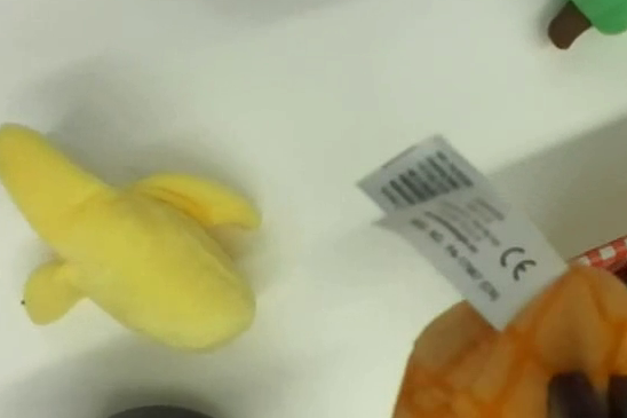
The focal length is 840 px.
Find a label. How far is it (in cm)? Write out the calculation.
Location: (476, 237)
Opposite edges: (430, 260), (494, 193)
Size in pixels = √((494 − 430)² + (260 − 193)²) = 93 px
True size ≈ 2.1 cm
Distance = focal length × true size ÷ size in pixels = 840 × 2.1 ÷ 93 = 19.0 cm
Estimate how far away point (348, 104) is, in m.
0.403
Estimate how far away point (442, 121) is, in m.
0.408
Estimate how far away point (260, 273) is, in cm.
41.5
